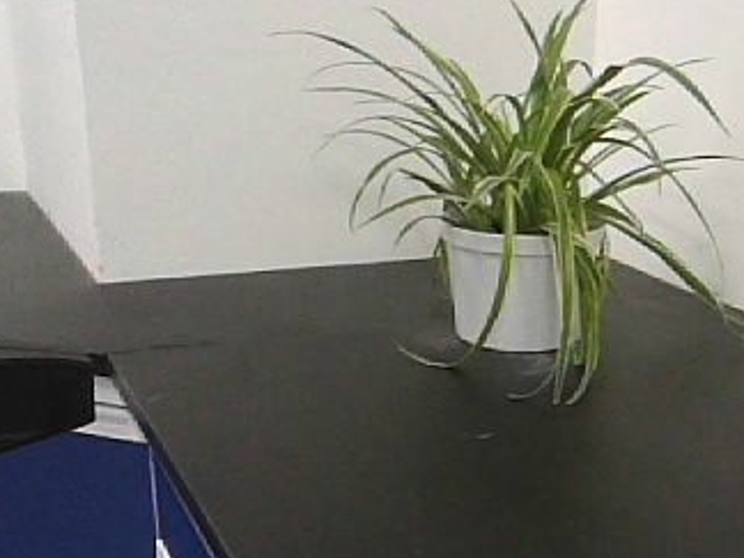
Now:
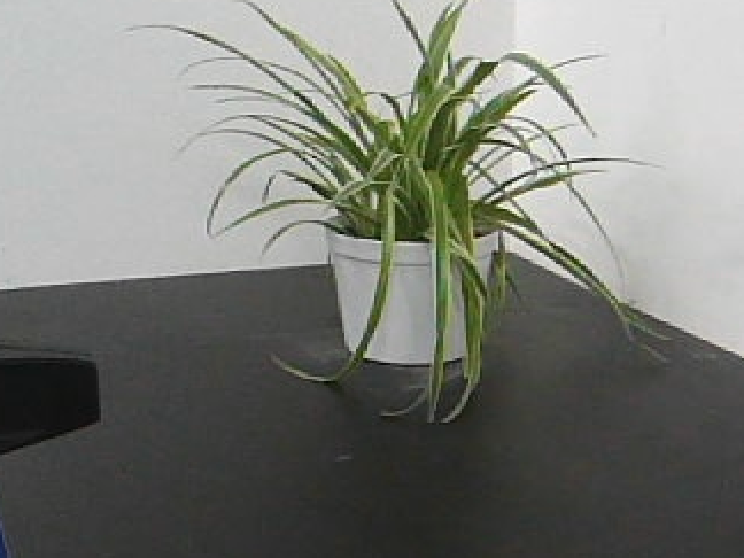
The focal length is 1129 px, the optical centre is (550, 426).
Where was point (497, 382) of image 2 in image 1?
[607, 369]
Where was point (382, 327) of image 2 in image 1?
[501, 315]
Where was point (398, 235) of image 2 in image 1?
[518, 228]
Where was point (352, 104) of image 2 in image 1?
[471, 105]
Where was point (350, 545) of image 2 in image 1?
[514, 514]
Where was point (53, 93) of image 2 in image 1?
[173, 94]
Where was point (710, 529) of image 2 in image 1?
out of view
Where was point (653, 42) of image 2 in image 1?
out of view
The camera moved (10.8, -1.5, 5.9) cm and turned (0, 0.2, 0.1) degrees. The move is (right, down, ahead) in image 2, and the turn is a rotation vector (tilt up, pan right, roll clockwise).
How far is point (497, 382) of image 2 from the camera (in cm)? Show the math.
Match in image 1: (607, 369)
Lens distortion: small
With the camera's turn undone = (607, 369) rotated by (0, -0.2, -0.1) degrees = (603, 369)
Disparity in x = 603 − 497 = 106 px
Pixels from centre = 603 − 550 = 53 px
Depth = (focal length × move right − pixels from centre × move ahead) ÷ disparity = (1129 × 10.8 − 53 × 5.9) ÷ 106 = (12193.2 − 312.7) ÷ 106 = 11880.5 ÷ 106 = 112.1 cm
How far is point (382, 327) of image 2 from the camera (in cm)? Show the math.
Match in image 1: (501, 315)
Lens distortion: small
With the camera's turn undone = (501, 315) rotated by (0, -0.2, -0.1) degrees = (497, 315)
Disparity in x = 497 − 382 = 115 px
Pixels from centre = 497 − 550 = -53 px
Depth = (focal length × move right − pixels from centre × move ahead) ÷ disparity = (1129 × 10.8 − (-53) × 5.9) ÷ 115 = (12193.2 − (-312.7)) ÷ 115 = 12505.9 ÷ 115 = 108.7 cm
